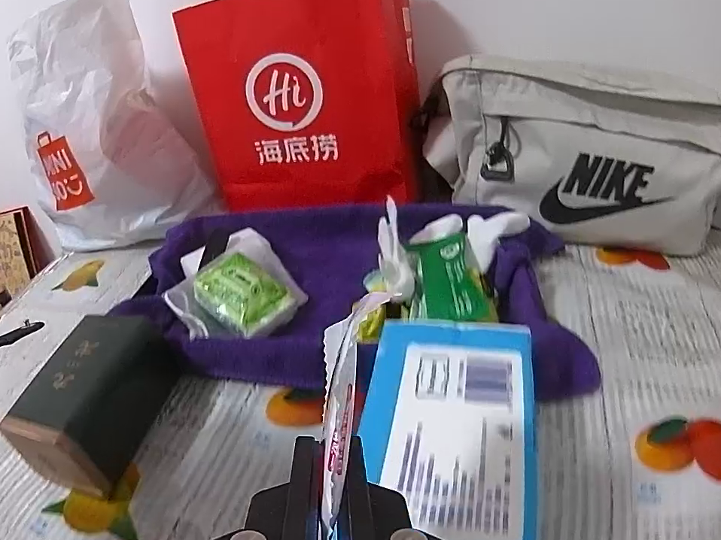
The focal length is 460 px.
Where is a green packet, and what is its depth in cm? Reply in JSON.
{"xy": [235, 290], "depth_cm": 35.9}
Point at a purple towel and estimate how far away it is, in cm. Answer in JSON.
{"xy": [327, 250], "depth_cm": 46.5}
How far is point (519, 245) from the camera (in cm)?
35.2
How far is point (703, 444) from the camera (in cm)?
22.3
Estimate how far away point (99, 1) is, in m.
0.36
